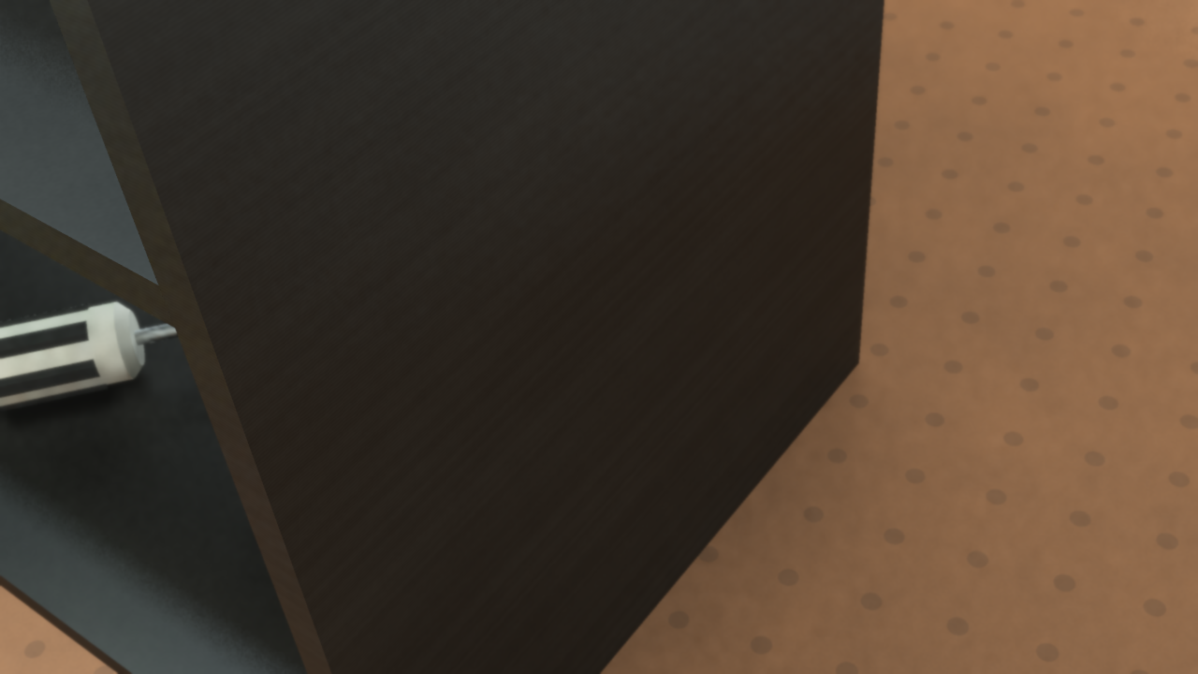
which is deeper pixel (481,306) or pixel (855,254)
Pixel (855,254)

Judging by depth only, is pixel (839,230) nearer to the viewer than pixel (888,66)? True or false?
True

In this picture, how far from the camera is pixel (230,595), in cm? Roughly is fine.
About 35 centimetres

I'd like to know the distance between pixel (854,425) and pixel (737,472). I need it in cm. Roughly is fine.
About 4 centimetres

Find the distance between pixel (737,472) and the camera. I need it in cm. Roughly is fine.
About 35 centimetres

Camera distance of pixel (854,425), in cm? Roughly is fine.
About 38 centimetres

